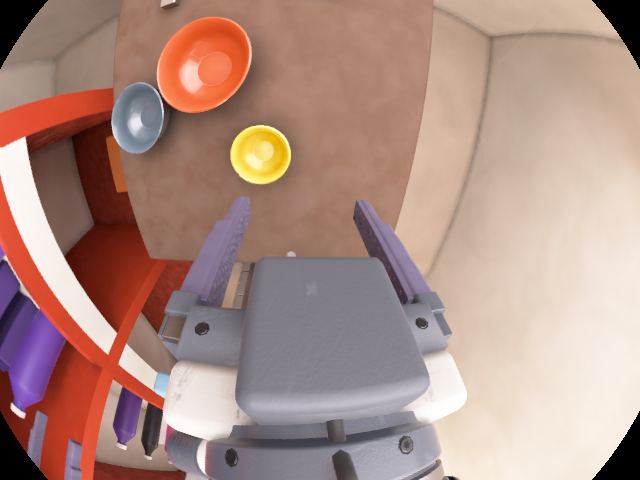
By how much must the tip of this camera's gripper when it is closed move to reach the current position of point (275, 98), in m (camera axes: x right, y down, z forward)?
(-0.045, -0.159, 0.074)

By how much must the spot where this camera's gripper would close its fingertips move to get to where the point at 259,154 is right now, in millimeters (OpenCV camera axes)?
(-69, -92, 109)

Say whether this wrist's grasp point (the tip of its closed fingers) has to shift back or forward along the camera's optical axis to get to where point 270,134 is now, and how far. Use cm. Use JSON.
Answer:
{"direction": "forward", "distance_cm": 8.9}

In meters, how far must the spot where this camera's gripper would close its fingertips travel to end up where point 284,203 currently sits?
0.171

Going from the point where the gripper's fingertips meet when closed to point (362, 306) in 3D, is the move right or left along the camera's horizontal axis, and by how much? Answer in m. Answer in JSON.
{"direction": "right", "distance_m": 0.021}

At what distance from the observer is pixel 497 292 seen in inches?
35.85

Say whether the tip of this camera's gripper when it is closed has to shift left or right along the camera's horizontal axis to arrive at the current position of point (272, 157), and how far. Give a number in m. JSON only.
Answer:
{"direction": "left", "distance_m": 0.052}

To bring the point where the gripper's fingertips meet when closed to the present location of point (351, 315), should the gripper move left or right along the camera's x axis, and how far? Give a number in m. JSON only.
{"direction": "right", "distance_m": 0.019}

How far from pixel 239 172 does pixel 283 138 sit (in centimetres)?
7.1

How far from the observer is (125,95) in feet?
0.533

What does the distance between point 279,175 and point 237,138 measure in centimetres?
7.1

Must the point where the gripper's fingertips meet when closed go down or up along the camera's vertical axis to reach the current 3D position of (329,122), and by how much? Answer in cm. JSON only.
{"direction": "up", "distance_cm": 13.3}

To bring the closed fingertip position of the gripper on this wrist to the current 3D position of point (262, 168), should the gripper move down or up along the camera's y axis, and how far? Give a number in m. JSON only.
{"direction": "up", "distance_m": 0.073}

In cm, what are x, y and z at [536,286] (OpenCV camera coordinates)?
(102.1, 21.9, 65.1)

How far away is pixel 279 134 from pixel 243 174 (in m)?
0.069

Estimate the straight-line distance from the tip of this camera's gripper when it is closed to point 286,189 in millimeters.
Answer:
163

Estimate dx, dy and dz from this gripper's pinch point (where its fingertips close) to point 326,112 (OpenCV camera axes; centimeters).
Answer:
(2.2, -14.5, 9.1)

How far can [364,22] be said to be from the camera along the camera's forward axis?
0.597ft

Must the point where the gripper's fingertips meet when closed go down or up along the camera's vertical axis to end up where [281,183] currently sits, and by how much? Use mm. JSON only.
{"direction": "up", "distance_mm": 58}

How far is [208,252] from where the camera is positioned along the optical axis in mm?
97
